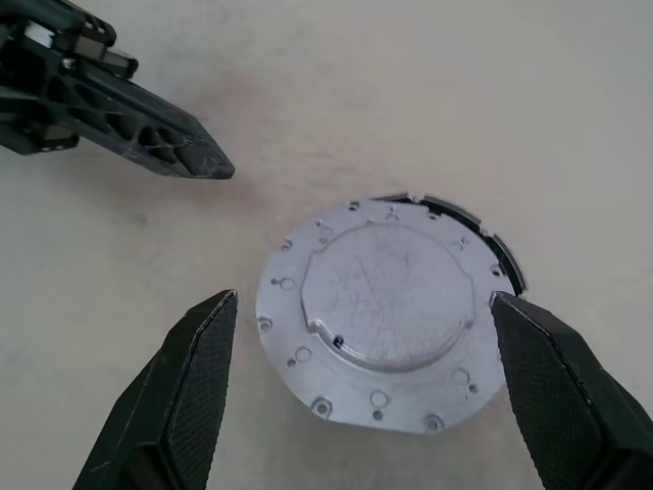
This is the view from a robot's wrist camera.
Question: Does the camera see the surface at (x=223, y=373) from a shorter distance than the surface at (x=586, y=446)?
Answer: Nope

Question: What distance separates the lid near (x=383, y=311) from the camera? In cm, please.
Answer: Around 11.9 centimeters

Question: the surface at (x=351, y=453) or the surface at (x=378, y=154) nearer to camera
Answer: The surface at (x=351, y=453)

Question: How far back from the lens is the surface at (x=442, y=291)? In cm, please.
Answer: Around 12.4 centimeters

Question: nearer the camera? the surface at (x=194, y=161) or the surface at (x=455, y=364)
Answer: The surface at (x=455, y=364)

